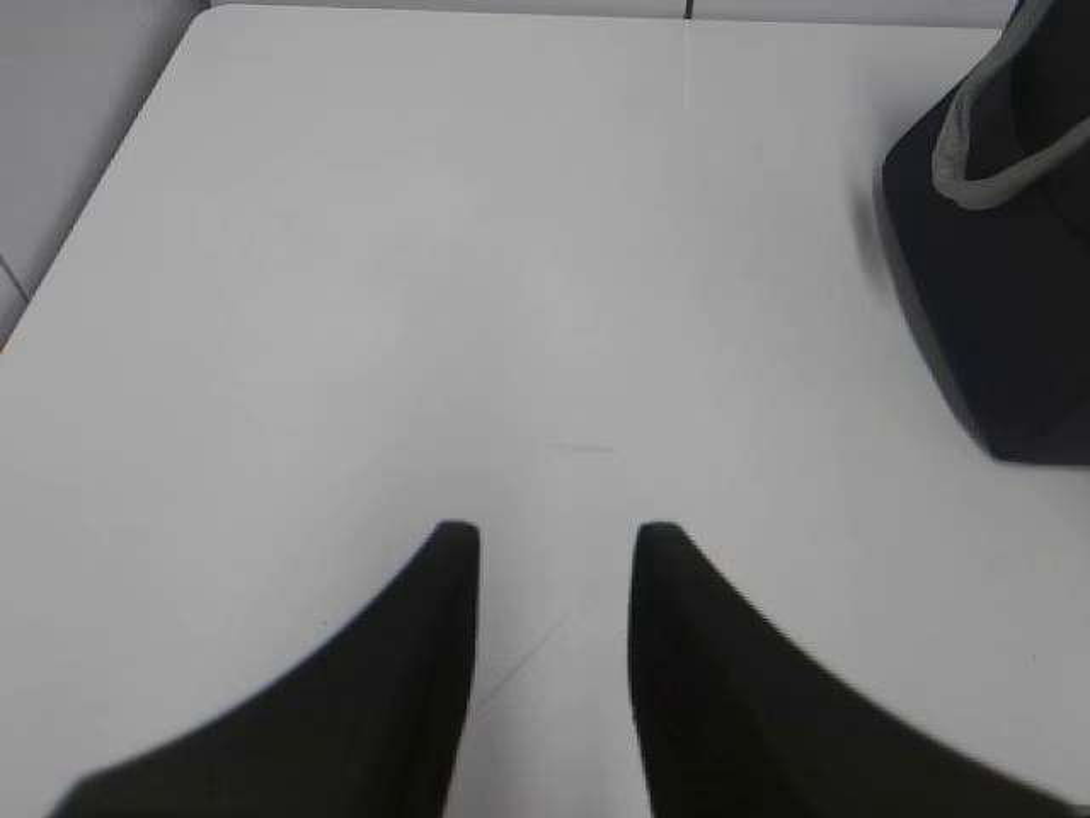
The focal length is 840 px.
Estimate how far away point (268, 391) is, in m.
0.456
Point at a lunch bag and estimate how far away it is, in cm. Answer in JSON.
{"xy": [1007, 288], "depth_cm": 41.6}
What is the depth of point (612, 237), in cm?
53.1
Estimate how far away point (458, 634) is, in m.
0.100
